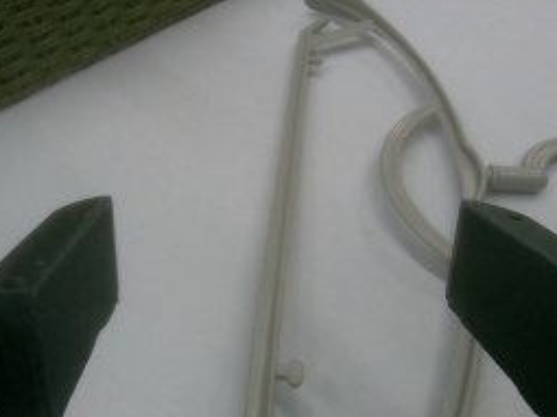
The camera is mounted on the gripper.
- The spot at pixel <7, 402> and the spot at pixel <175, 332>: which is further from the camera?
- It would be the spot at pixel <175, 332>.
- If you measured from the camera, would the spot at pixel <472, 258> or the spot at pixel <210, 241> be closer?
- the spot at pixel <472, 258>
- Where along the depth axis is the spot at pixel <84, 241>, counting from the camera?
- 82 millimeters from the camera.
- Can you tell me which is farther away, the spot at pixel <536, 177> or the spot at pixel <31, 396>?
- The spot at pixel <536, 177> is further away.
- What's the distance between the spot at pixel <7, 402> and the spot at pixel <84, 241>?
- It's about 28 millimeters.
